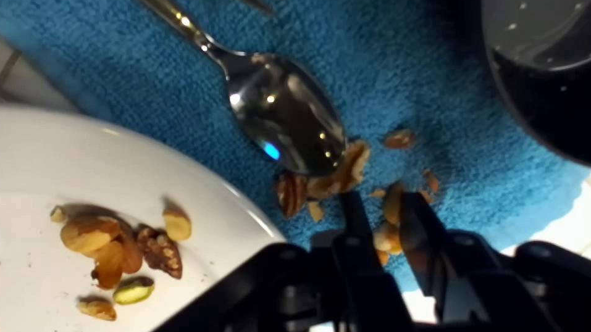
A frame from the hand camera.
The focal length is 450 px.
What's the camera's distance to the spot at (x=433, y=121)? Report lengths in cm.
16

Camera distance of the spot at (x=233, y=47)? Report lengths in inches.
6

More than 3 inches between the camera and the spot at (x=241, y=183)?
Yep.

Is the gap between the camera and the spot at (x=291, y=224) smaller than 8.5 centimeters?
Nope.

